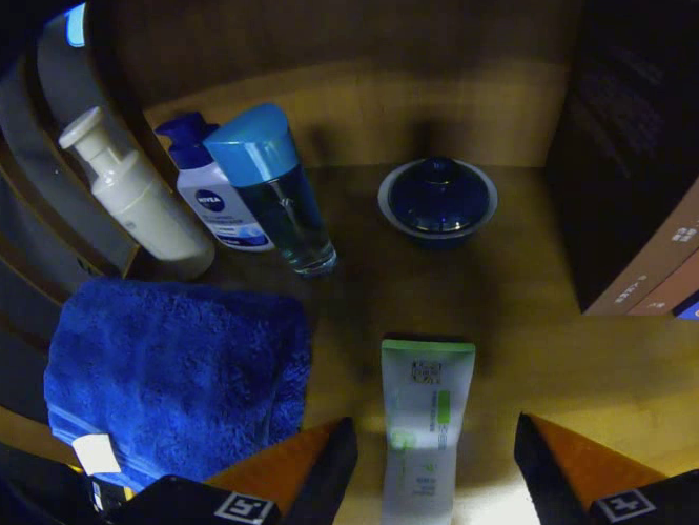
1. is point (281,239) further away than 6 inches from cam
Yes.
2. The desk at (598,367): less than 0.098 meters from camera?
No.
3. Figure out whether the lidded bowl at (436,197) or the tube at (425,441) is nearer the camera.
The tube.
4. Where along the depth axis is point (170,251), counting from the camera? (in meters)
0.246 meters.
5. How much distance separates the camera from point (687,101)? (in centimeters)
6.5 centimeters.
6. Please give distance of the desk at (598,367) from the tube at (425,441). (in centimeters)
12.1 centimeters.
